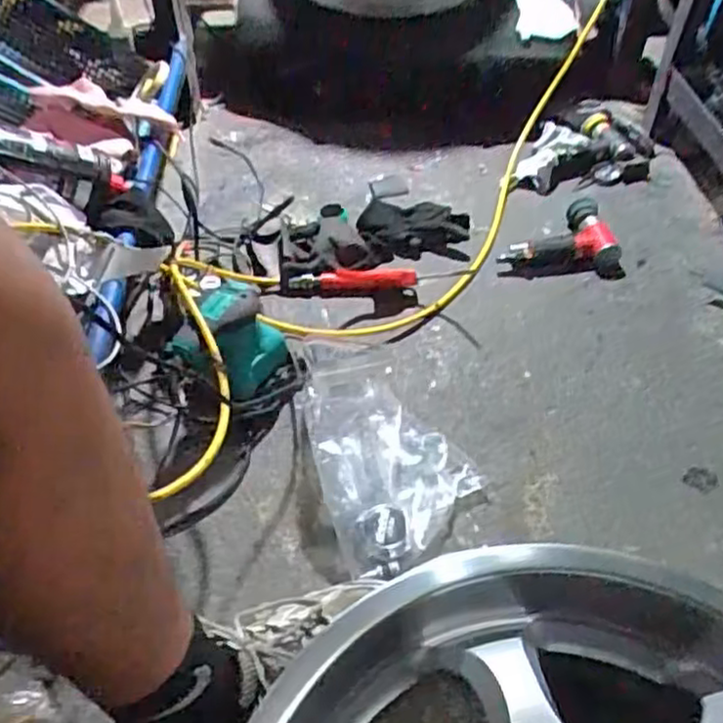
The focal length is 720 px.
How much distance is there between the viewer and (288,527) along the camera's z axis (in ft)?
2.57

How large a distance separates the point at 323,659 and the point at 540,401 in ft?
1.71

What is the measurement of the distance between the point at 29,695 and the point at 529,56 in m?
1.20

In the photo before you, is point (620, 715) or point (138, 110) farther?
point (138, 110)

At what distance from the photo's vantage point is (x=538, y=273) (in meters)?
1.06

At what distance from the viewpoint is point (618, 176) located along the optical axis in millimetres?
1219

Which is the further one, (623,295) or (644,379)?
(623,295)

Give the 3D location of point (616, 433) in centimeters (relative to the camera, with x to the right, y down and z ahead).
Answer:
(31.1, 8.8, 87.5)

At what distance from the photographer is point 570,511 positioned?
2.625ft

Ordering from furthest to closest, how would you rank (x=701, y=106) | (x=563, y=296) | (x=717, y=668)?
(x=701, y=106) → (x=563, y=296) → (x=717, y=668)

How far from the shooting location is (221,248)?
3.551 ft

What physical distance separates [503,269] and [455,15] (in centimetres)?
57.7

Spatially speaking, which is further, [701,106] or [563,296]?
[701,106]

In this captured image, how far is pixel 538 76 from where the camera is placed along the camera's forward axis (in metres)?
1.27

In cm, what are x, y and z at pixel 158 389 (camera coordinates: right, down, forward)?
(-25.0, 3.4, 88.6)

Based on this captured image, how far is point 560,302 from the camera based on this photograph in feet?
3.39

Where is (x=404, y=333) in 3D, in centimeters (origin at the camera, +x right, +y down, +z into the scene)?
(5.8, -3.8, 98.2)

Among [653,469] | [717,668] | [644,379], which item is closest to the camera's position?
[717,668]

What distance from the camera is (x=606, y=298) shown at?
1.04 meters

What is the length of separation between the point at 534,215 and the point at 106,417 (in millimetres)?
897

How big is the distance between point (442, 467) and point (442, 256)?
393mm

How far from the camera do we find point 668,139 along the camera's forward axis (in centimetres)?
124.5

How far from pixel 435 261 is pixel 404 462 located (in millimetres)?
380
